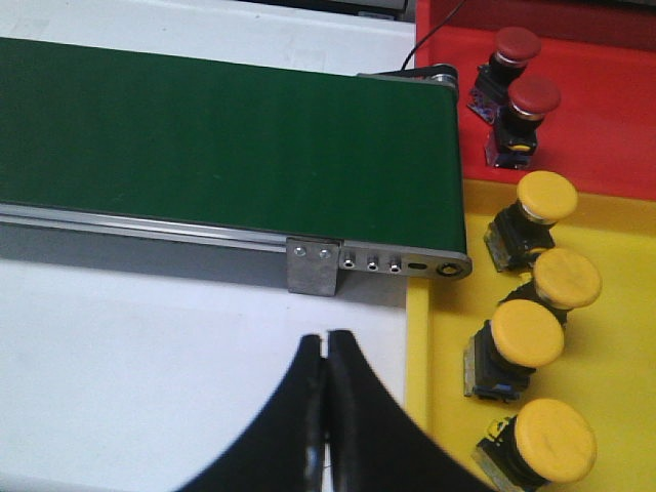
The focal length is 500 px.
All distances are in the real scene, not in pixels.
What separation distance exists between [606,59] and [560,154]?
16.1 centimetres

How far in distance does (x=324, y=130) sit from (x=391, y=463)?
30.6cm

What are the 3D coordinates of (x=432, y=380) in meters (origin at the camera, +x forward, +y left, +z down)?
(0.328, -0.070, 0.095)

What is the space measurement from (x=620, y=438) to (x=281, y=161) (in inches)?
10.90

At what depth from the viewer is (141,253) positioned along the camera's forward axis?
1.225 ft

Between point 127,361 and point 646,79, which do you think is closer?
point 127,361

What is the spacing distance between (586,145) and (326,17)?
29.3 cm

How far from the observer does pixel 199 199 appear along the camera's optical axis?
1.034ft

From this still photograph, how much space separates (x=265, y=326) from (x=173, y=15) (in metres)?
0.36

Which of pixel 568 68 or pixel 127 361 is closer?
pixel 127 361

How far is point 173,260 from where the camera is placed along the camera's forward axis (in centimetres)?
37.2

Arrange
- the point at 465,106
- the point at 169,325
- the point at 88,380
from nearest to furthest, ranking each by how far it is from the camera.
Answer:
1. the point at 88,380
2. the point at 169,325
3. the point at 465,106

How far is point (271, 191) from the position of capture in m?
0.32

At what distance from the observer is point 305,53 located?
51.1 cm

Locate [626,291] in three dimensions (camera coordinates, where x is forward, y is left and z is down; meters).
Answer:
(0.376, -0.223, 0.042)

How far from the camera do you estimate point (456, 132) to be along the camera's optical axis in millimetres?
364

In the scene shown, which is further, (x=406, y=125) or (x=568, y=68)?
(x=568, y=68)

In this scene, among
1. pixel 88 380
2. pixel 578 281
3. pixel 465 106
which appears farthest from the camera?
pixel 465 106

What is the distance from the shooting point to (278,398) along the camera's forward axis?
0.08 m

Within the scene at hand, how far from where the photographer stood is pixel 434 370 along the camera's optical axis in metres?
0.33

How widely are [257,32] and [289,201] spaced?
283mm

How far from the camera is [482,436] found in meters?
0.31

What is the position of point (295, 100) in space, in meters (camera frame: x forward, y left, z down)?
(0.367, 0.021, -0.097)
